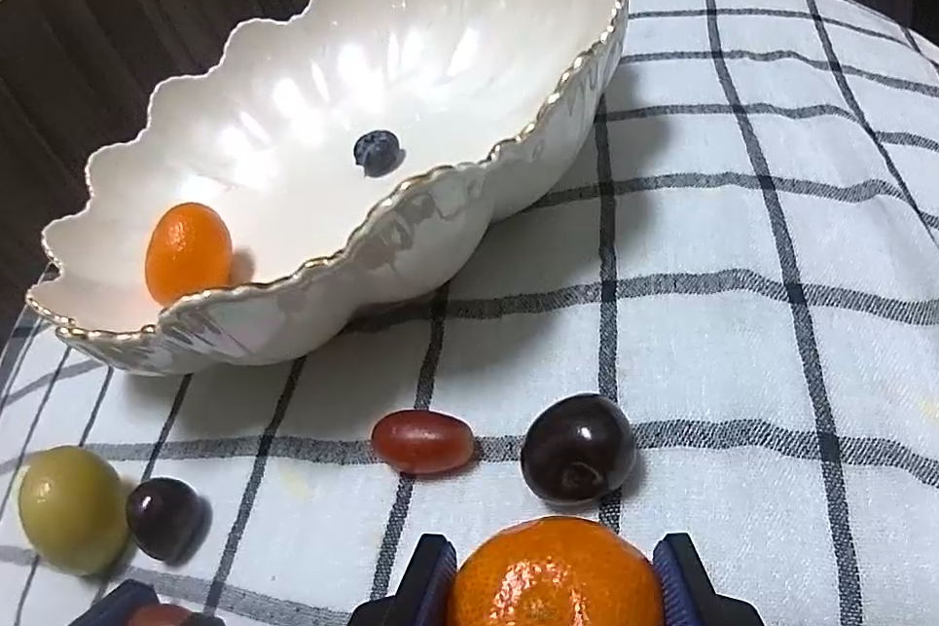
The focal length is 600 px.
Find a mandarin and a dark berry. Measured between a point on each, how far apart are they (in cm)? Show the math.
Mandarin: at (553, 607), depth ≈ 9.9 cm
Dark berry: at (580, 448), depth ≈ 13.7 cm
Gap across the image ≈ 2.5 cm
Depth gap = 13.7 − 9.9 = 3.8 cm
Distance = √(gap across the image² + depth gap²) = √(2.5² + 3.8²) = 4.5 cm
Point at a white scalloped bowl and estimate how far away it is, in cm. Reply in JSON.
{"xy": [487, 61], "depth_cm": 27.2}
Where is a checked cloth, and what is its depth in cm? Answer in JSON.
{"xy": [915, 422], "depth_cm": 13.6}
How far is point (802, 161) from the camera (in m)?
0.20
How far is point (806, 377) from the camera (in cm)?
15.3
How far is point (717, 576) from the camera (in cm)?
13.2
